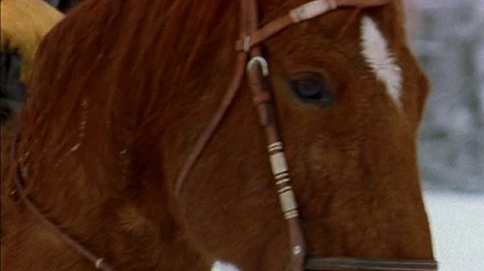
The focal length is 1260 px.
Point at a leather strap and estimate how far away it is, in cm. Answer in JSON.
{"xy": [373, 265], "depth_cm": 157.7}
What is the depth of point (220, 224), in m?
1.700
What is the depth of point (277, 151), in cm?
162.5
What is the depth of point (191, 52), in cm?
170.3
